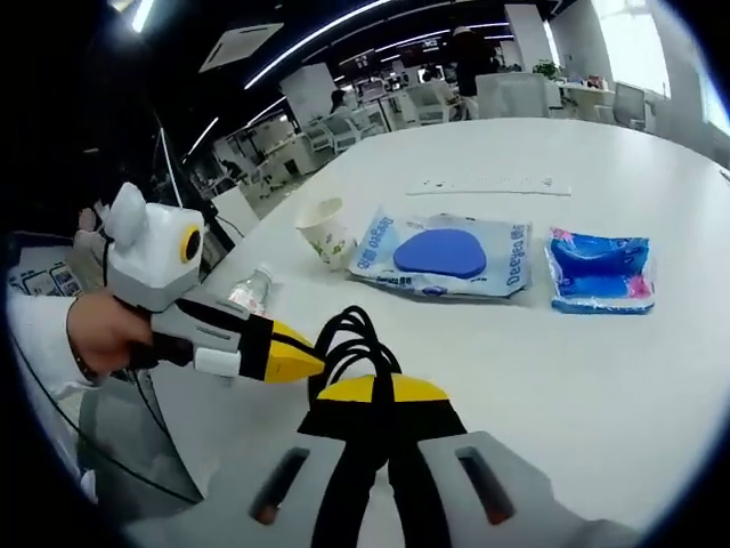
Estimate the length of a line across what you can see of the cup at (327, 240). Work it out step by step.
Physical size ≈ 9.4 cm
Opposite edges: (315, 204), (337, 268)
Apparent size = √((337 - 315)² + (268 - 204)²) = 68 px
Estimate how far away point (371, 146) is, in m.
0.83
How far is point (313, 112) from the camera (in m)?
4.58
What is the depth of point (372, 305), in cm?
26.2
